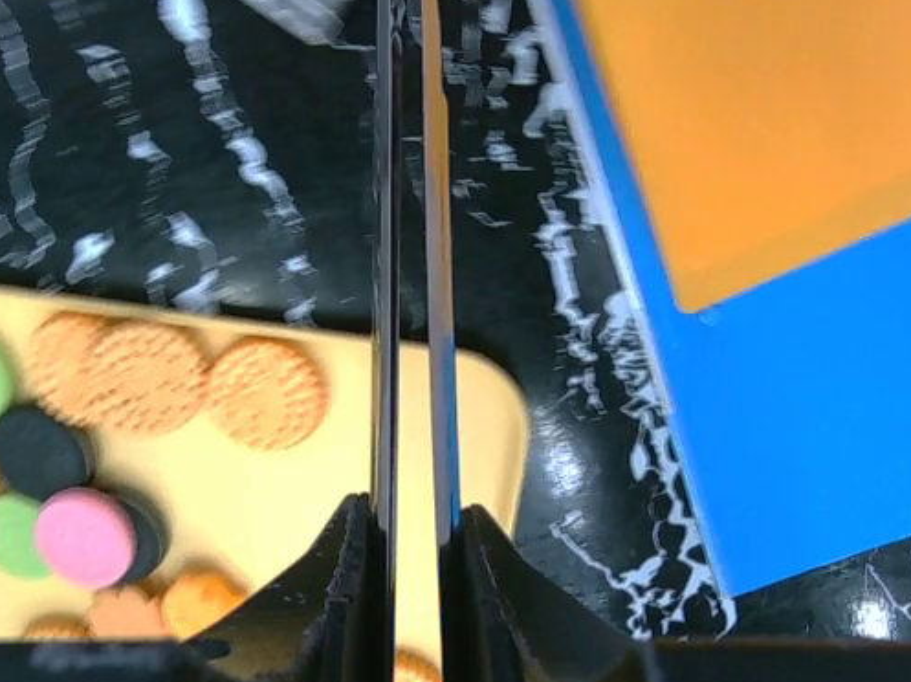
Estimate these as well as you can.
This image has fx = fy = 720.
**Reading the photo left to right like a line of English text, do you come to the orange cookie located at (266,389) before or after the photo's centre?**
Before

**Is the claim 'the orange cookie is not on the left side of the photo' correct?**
No

